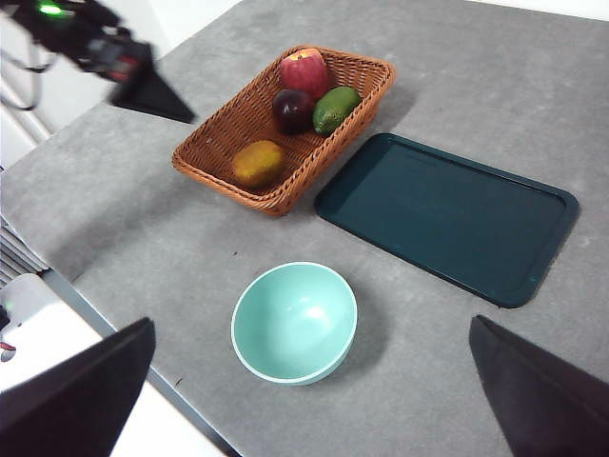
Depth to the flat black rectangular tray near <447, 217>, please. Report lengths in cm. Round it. 49
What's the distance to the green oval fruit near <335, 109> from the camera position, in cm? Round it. 56
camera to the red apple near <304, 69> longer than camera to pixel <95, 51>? yes
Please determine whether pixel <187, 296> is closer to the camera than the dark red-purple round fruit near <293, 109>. yes
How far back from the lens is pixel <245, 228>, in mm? 543
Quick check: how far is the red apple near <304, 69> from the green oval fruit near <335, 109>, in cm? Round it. 9
